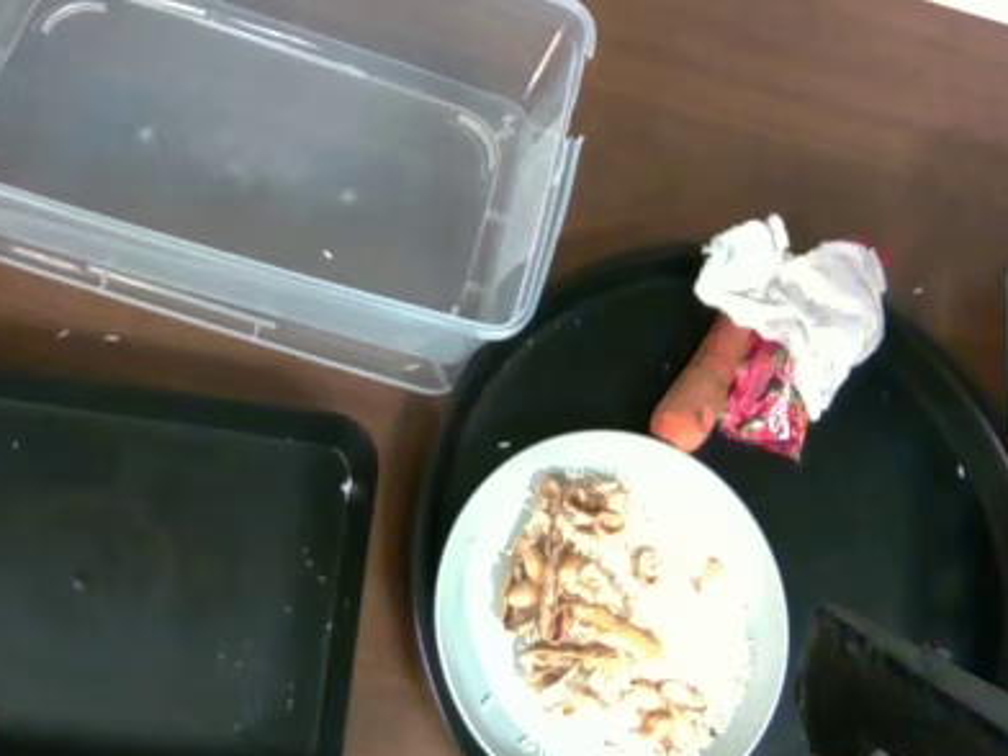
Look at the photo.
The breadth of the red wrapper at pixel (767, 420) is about 42 mm.
